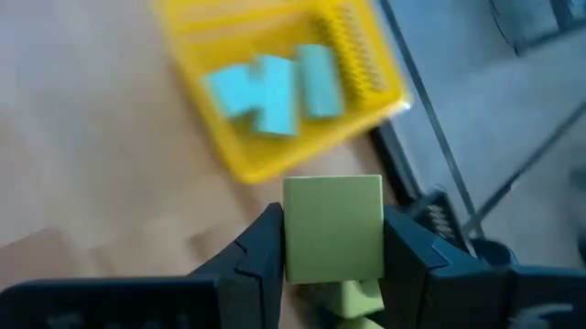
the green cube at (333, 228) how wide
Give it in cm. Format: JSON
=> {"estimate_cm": 2.8}
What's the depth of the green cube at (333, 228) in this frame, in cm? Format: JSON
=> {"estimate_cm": 8.5}
